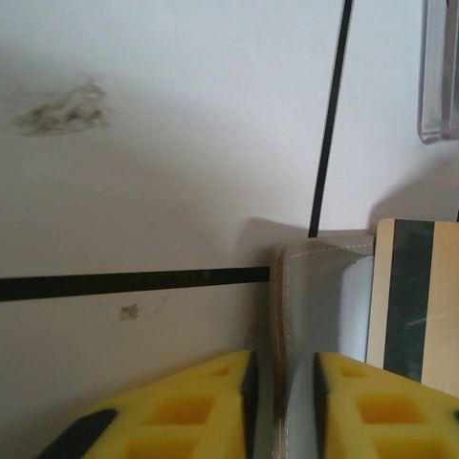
Query: Compared with the jaws, is the thin tan credit card on the left or the right? Format: JSON
Result: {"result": "right"}
Query: Along the approach direction, how far must the gripper still advance to reach the thin tan credit card in inches? Format: JSON
Result: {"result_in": 1.3}
